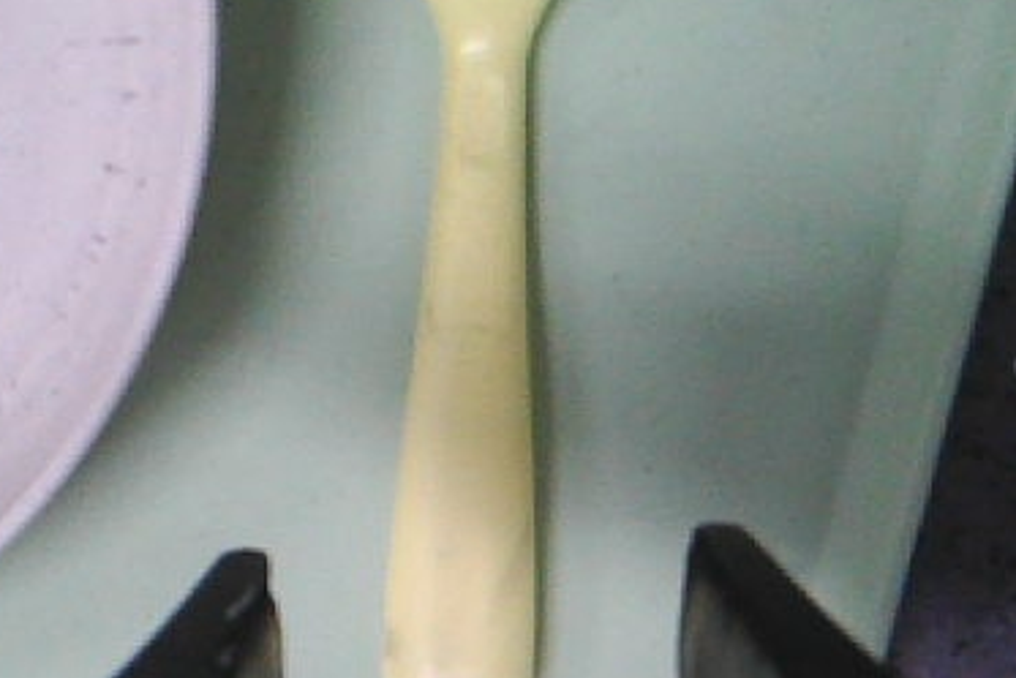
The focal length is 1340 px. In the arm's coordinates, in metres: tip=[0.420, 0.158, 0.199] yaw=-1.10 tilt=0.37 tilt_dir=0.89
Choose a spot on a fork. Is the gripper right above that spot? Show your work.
Fork: at (478, 238)
Spot straight below the gripper: (590, 483)
Error right in the picture: about -0.014 m
Error up in the picture: about 0.036 m
Picture right, in the arm's axes = (cos(yaw), sin(yaw)) = (cos(-1.10), sin(-1.10)) = (0.454, -0.891)
Picture up, in the arm's axes = (-sin(yaw), cos(yaw)) = (0.891, 0.454)
Move = error right * picture right + error up * picture up = -0.014 * (0.454, -0.891) + 0.036 * (0.891, 0.454) = (0.026, 0.029) m
New position = tip + move = (0.420, 0.158) + (0.026, 0.029) = (0.446, 0.187) m
Distance to move = sqrt(0.026^2 + 0.029^2) = 0.039 m
Lined up (within 0.02 m)? 0.039 >= 0.02, so no
